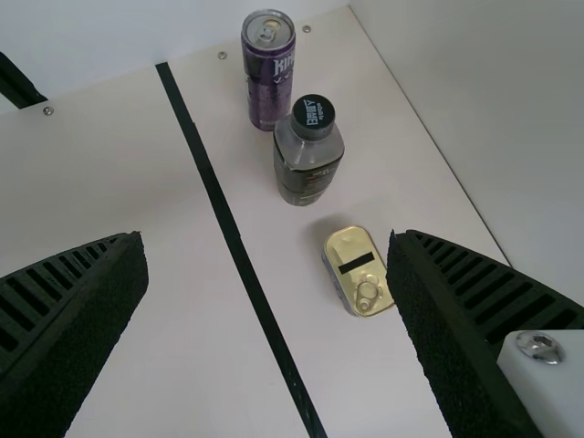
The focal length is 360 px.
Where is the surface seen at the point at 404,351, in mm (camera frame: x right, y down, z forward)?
(131, 156, 418)

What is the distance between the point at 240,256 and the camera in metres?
0.443

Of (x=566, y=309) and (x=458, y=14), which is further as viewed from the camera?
(x=458, y=14)

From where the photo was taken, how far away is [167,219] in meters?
0.453

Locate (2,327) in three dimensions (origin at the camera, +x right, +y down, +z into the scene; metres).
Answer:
(-0.055, 0.021, 0.068)

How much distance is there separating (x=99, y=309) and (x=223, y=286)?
356 mm

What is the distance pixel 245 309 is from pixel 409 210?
24.6 cm

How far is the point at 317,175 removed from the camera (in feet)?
1.228

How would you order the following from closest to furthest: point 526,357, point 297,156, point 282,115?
point 526,357 → point 297,156 → point 282,115

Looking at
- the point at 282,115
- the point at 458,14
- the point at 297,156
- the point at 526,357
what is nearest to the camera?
the point at 526,357

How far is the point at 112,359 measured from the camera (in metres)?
0.401

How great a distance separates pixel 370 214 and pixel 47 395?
1.415 ft

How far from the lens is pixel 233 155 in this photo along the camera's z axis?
48.6 cm

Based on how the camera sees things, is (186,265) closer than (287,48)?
No

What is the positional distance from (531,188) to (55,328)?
44.1cm

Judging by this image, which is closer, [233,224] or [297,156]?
[297,156]

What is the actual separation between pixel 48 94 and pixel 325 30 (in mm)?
414

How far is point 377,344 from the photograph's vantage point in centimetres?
41.9

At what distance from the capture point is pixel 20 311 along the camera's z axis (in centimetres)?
7.2

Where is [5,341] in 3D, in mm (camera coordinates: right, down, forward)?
(-54, 23, 67)

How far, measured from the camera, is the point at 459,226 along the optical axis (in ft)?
1.541

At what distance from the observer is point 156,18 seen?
0.459 meters

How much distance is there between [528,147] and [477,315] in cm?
37.3
